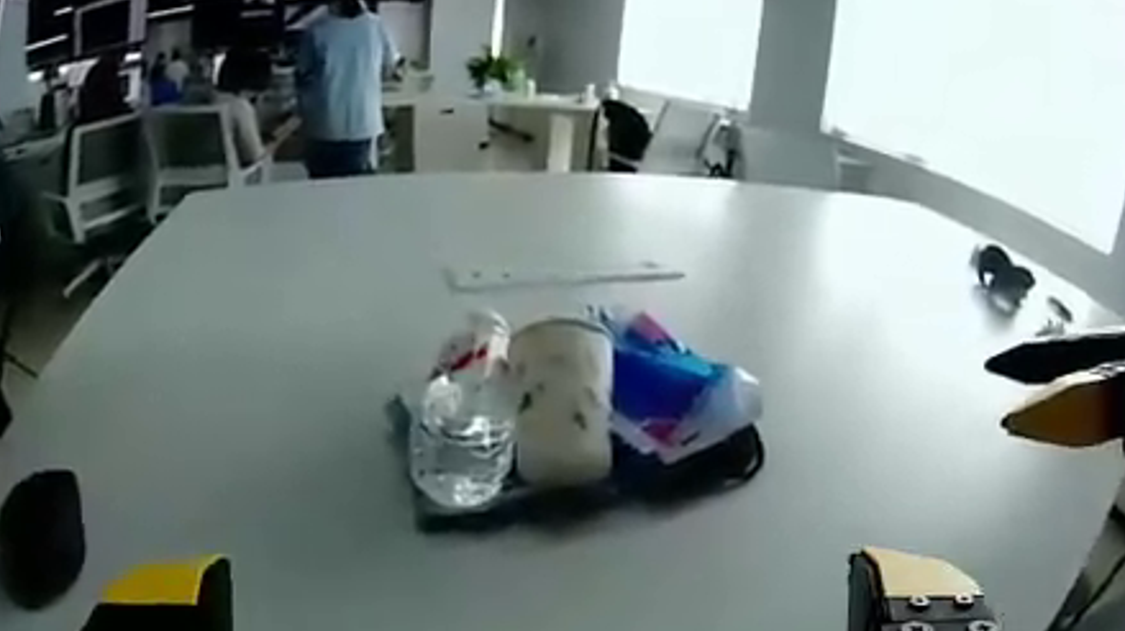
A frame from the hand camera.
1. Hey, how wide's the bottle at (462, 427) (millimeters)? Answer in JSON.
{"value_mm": 58}
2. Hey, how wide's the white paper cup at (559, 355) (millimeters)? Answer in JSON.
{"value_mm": 50}
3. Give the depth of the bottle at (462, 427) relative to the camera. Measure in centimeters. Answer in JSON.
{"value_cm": 30.7}
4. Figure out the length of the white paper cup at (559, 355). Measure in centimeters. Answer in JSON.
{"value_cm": 9.5}
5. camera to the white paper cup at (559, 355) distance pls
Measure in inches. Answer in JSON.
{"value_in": 12.0}
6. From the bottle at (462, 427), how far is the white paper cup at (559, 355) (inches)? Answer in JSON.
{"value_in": 2.7}
